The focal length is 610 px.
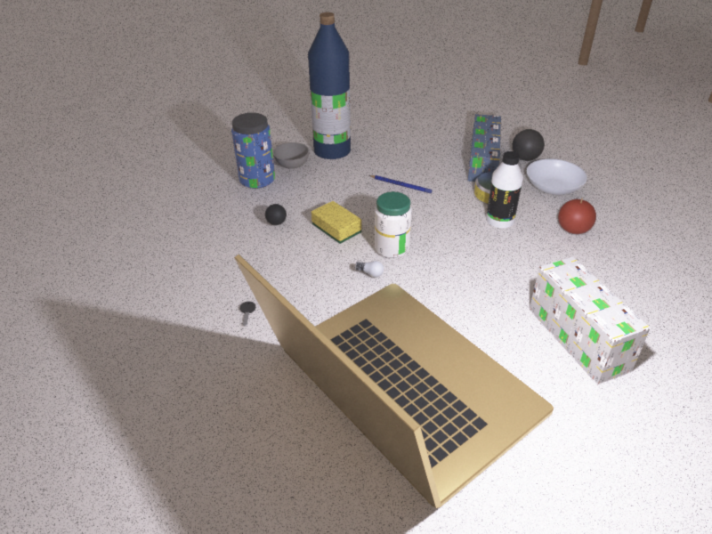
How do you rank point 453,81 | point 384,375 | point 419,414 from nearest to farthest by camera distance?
1. point 419,414
2. point 384,375
3. point 453,81

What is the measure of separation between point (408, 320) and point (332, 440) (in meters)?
0.247

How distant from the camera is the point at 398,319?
0.994m

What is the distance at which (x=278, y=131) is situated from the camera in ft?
4.980

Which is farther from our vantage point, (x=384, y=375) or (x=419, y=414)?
(x=384, y=375)

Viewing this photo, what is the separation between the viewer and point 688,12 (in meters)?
2.173

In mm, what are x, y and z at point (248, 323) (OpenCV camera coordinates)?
(-177, 93, 1006)

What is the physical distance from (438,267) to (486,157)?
317 mm

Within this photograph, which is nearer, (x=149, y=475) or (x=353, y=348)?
(x=149, y=475)

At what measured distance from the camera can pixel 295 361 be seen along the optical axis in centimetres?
93.7

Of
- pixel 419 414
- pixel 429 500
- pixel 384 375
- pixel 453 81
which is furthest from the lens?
pixel 453 81

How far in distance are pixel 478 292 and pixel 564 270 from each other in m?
0.159

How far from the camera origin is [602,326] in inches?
33.90

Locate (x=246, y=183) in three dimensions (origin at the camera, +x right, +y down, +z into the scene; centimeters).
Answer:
(-23.6, -17.9, 130.9)

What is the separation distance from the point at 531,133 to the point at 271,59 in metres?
0.903

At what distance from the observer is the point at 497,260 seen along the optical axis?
1125 mm

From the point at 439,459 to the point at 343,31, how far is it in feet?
5.395

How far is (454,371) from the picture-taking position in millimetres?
909

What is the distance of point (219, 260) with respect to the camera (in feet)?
3.717

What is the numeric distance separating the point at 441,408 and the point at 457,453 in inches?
2.83

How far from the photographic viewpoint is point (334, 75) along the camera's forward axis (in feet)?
4.206

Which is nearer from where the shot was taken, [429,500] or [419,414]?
[429,500]

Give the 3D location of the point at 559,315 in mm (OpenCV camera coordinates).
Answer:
(315, 75, 946)
